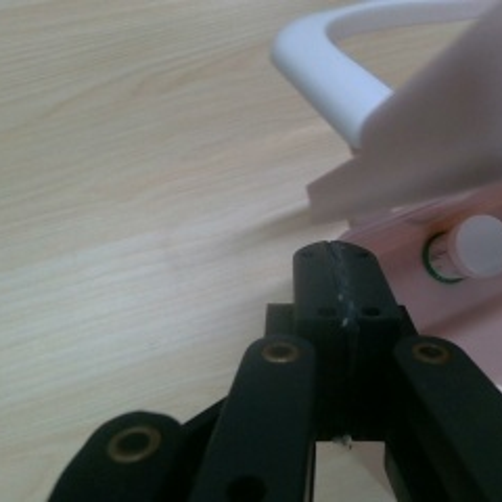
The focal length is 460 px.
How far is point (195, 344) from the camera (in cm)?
31.3
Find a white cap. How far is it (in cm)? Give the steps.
Location: (482, 241)
Edge pixels: (468, 221), (495, 273)
Size in the image = sqrt((495 - 468)^2 + (273 - 221)^2) = 59 px
Real size ≈ 3.7 cm
Depth = focal length * real size / size in the image = 460 * 3.7 / 59 = 28.8 cm
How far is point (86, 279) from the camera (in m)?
0.313
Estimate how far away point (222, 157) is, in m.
0.342
